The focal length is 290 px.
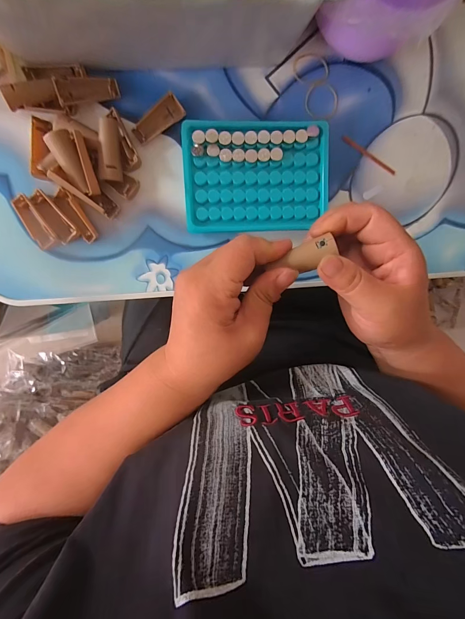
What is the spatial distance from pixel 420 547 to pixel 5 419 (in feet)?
2.123

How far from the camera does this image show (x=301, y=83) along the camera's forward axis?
0.277 meters

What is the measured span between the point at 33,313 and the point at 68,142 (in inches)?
20.96

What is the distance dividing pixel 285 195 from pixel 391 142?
12.7cm

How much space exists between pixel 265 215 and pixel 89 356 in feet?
2.274

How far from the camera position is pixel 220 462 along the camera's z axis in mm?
180

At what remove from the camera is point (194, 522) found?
15.7cm

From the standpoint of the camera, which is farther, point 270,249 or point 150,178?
point 150,178

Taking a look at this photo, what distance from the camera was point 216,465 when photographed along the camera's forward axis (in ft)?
0.587

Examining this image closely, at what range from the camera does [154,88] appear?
26.6cm

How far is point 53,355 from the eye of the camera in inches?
30.70

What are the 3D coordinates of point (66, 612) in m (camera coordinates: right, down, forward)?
(-0.077, 0.141, 0.136)

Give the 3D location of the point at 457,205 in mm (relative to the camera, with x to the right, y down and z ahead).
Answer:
(237, -110, 308)

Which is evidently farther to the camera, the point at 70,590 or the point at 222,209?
the point at 222,209

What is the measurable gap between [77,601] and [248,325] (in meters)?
0.163

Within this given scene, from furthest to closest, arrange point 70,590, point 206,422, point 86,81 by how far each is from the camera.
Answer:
point 86,81 → point 206,422 → point 70,590

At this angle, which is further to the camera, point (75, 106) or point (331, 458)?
point (75, 106)

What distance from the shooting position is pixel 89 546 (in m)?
0.163

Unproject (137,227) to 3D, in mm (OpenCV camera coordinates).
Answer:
(-91, -79, 281)

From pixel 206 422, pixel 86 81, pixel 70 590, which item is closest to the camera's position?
pixel 70 590

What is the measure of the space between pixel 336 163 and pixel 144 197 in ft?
0.625

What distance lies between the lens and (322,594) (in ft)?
0.482

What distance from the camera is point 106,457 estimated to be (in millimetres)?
214
